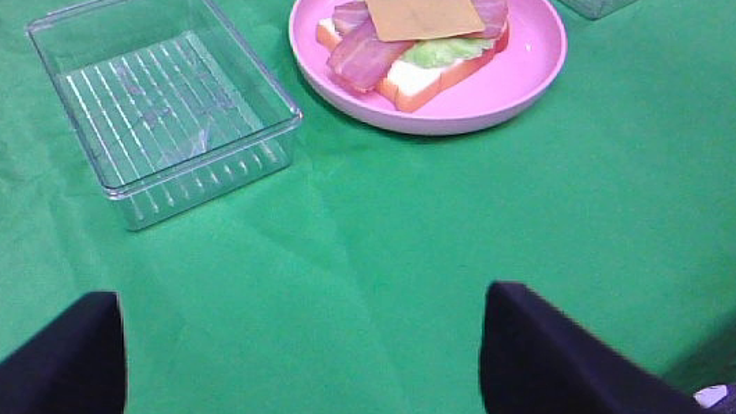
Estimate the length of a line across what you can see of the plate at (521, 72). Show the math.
True span ≈ 20.7 cm
Edge pixels: (290, 41), (565, 41)
Apparent span = 565 - 290 = 275 px
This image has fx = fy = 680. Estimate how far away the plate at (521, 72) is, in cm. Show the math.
Distance from the camera = focal length × true span / apparent span = 680 × 20.7 / 275 = 51.2 cm
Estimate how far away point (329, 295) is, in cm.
40.8
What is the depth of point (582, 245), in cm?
43.1
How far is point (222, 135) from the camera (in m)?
0.49
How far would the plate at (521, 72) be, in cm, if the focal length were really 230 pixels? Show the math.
Distance from the camera = focal length × true span / apparent span = 230 × 20.7 / 275 = 17.3 cm
